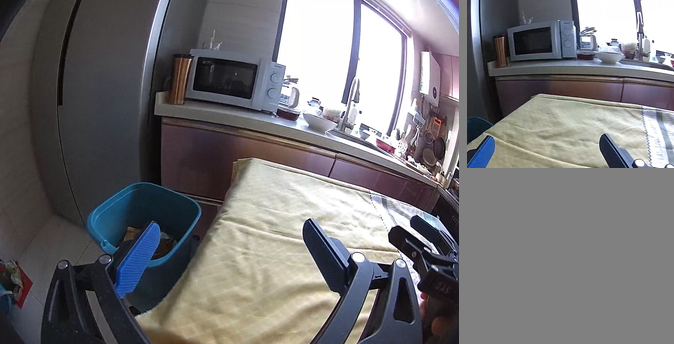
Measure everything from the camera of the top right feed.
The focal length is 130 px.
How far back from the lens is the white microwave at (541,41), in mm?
It's 765 millimeters away.
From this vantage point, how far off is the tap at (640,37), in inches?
38.1 inches.
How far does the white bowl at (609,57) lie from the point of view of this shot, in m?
0.704 meters.
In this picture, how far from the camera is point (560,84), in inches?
Estimated at 25.2 inches.
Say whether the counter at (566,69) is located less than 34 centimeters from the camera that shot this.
nope
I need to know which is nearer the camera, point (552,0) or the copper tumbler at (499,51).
The copper tumbler at (499,51), it seems.
